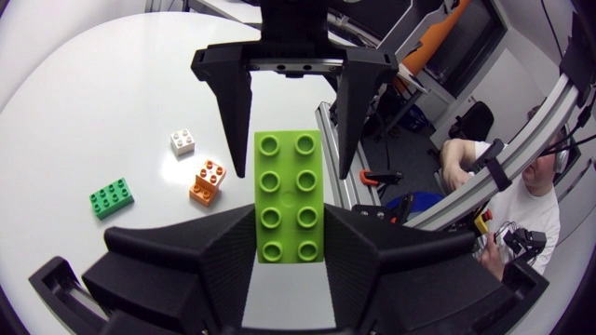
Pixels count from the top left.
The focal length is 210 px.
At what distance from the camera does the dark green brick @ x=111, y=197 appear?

19.7 cm.

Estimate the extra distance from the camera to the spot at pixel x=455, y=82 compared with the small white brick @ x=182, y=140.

224.6 cm.

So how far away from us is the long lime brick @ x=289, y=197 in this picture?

9.5 cm.

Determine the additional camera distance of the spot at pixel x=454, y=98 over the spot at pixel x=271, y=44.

246.8 cm.

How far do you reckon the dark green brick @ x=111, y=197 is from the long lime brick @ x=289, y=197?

25.4 cm.

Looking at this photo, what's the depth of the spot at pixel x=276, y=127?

43.2 cm.

